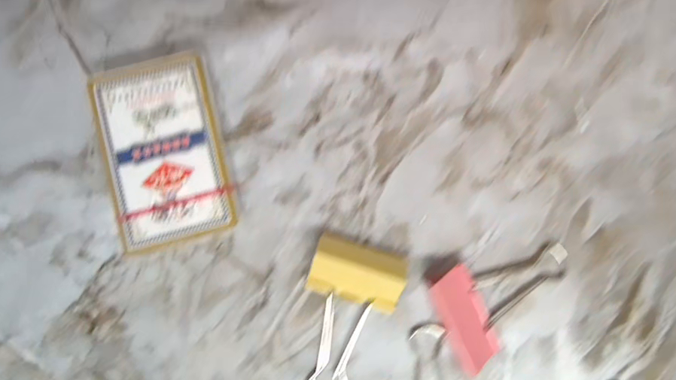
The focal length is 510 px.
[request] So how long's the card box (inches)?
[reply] 3.6 inches
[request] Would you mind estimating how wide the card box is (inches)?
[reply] 2.3 inches
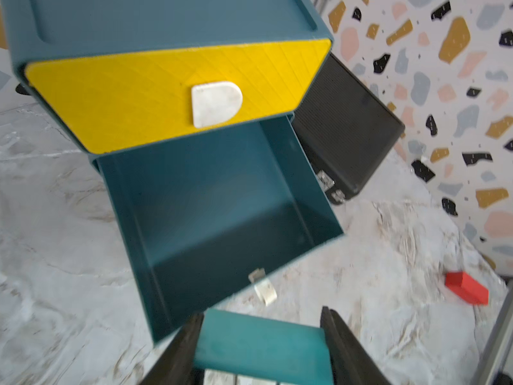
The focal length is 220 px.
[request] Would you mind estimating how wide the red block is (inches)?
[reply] 1.5 inches
